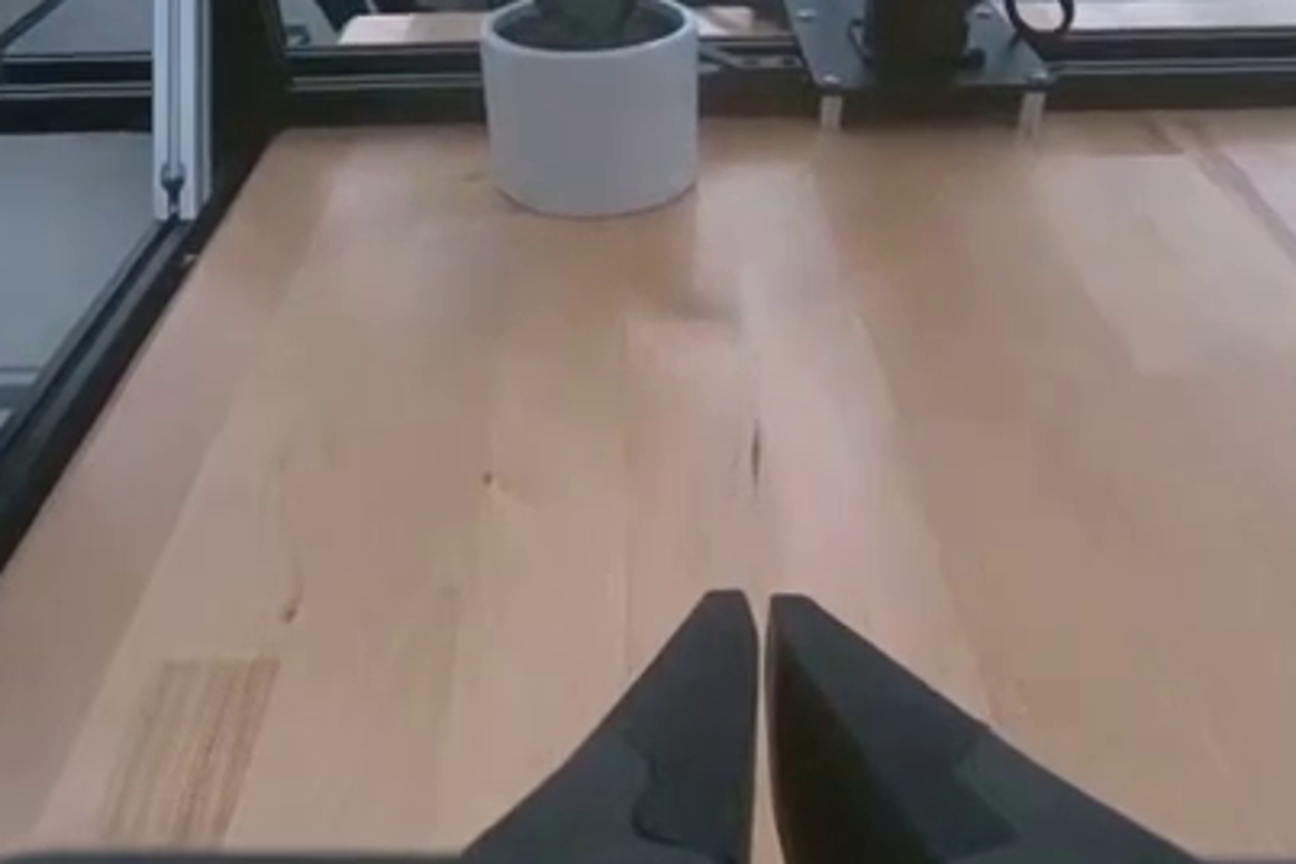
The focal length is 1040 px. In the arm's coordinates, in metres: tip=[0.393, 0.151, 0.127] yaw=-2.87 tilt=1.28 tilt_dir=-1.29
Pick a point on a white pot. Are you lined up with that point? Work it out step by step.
White pot: pixel (591, 111)
Going straight down, the gripper lands: below the picture
Gap right in the picture ≈ -0.046 m
Gap up in the picture ≈ 0.387 m
Picture right, in the arm's axes = (cos(yaw), sin(yaw)) = (cos(-2.87), sin(-2.87)) = (-0.963, -0.268)
Picture up, in the arm's axes = (-sin(yaw), cos(yaw)) = (0.268, -0.963)
Move = gap right × picture right + gap up × picture up = -0.046 × (-0.963, -0.268) + 0.387 × (0.268, -0.963) = (0.148, -0.360) m
New position = tip + move = (0.393, 0.151) + (0.148, -0.360) = (0.541, -0.209) m
Length of the move = √(0.148² + (-0.360)²) = 0.389 m
Lined up (within 0.02 m)? 0.389 ≥ 0.02, so no
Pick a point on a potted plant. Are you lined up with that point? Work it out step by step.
Potted plant: pixel (585, 46)
Going straight down, the gripper lands: below the picture
Gap right in the picture ≈ -0.050 m
Gap up in the picture ≈ 0.420 m
Picture right, in the arm's axes = (cos(yaw), sin(yaw)) = (cos(-2.87), sin(-2.87)) = (-0.963, -0.268)
Picture up, in the arm's axes = (-sin(yaw), cos(yaw)) = (0.268, -0.963)
Move = gap right × picture right + gap up × picture up = -0.050 × (-0.963, -0.268) + 0.420 × (0.268, -0.963) = (0.161, -0.391) m
New position = tip + move = (0.393, 0.151) + (0.161, -0.391) = (0.554, -0.240) m
Length of the move = √(0.161² + (-0.391)²) = 0.423 m
Lined up (within 0.02 m)? 0.423 ≥ 0.02, so no
